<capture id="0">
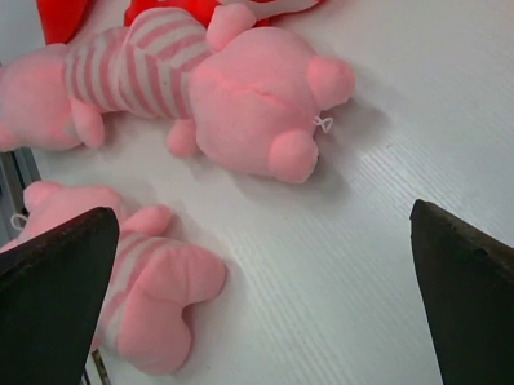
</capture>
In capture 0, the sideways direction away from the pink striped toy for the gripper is right.
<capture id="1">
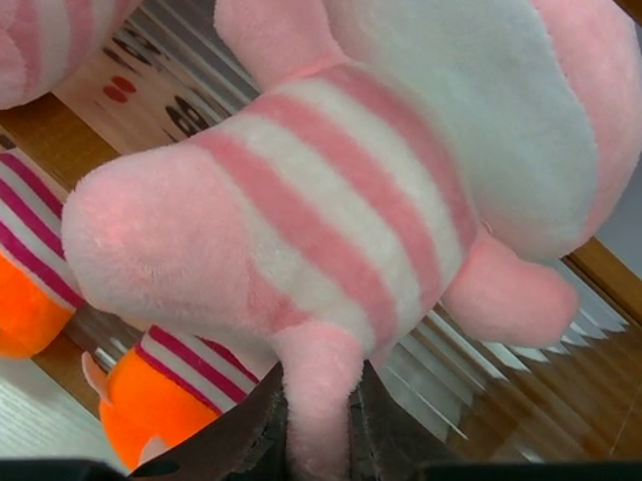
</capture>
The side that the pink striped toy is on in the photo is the right.
